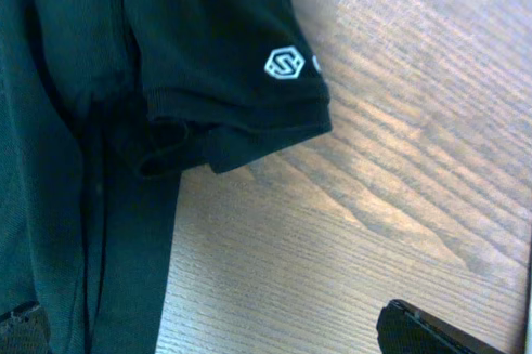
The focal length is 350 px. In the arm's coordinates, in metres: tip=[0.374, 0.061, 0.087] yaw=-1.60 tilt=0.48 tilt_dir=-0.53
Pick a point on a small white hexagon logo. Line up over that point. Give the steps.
Small white hexagon logo: pixel (283, 63)
Where the gripper would land: (170, 252)
Error right in the image ≈ 0.053 m
Error up in the image ≈ 0.097 m
Image right, in the arm's axes = (cos(yaw), sin(yaw)) = (cos(-1.60), sin(-1.60)) = (-0.029, -1.000)
Image up, in the arm's axes = (-sin(yaw), cos(yaw)) = (1.000, -0.029)
Move = error right * image right + error up * image up = 0.053 * (-0.029, -1.000) + 0.097 * (1.000, -0.029) = (0.095, -0.056) m
Target = tip + move = (0.374, 0.061) + (0.095, -0.056) = (0.469, 0.005) m
Length of the move = sqrt(0.095^2 + (-0.056)^2) = 0.110 m
Lined up to begin with (within 0.02 m)? 0.110 >= 0.02, so no
